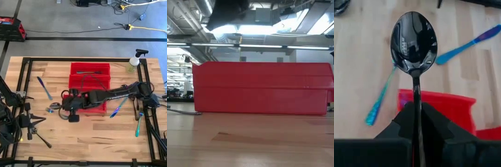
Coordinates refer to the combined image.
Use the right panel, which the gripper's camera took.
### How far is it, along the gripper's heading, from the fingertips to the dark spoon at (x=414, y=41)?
2.7 centimetres more.

